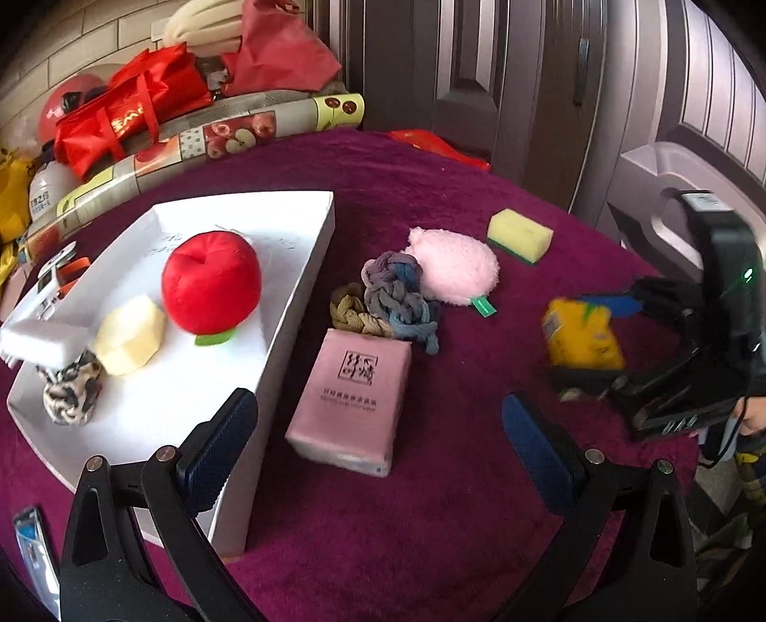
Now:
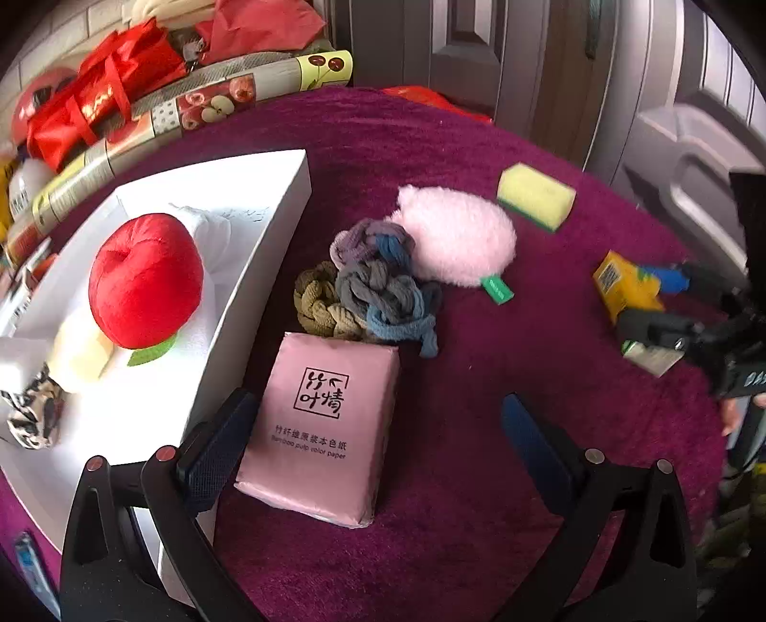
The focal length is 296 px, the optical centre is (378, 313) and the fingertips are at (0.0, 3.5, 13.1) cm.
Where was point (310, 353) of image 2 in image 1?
[349, 342]
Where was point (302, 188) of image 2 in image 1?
[331, 224]
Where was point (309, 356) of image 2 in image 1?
[348, 344]
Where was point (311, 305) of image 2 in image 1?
[345, 312]
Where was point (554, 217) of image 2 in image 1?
[533, 253]
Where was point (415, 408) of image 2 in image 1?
[422, 389]
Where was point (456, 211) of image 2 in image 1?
[453, 247]
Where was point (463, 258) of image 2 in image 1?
[457, 283]
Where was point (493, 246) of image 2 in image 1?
[480, 274]
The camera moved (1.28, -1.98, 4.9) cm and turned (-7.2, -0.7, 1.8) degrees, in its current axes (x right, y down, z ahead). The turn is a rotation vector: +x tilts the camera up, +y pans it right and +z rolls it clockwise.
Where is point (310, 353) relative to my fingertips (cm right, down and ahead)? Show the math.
Same point in image 1: (349, 342)
Lens distortion: small
With the camera's turn undone = (349, 342) rotated by (7.2, 0.7, -1.8) degrees = (353, 306)
Shift in y = 306 - 353 = -47 px
Pixels from centre = 306 - 313 = -7 px
Depth = (focal length × move down - pixels from centre × move ahead) / shift = (296 × (-1.98) - (-7) × 4.9) / (-47) = (-586.08 - (-34.3)) / (-47) = -551.78 / (-47) = 11.7 cm
Right of the camera ≈ -2.8 cm
Down from the camera ≈ 1.7 cm
From the fingertips = (right, down, depth) - fingertips = (-2.8, 1.7, 11.7) - (0.0, 3.5, 13.1) = (-2.8, -1.8, -1.4) cm
Between the fingers? no
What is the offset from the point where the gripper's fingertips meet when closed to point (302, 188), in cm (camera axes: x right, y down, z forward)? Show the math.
Same point in image 1: (331, 224)
Lens distortion: too large to triangulate
Depth ≈ 20.3 cm
Right of the camera ≈ -5.7 cm
Down from the camera ≈ -9.4 cm
From the fingertips = (right, down, depth) - fingertips = (-5.7, -9.4, 20.3) - (0.0, 3.5, 13.1) = (-5.7, -12.9, 7.2) cm
Between the fingers? no
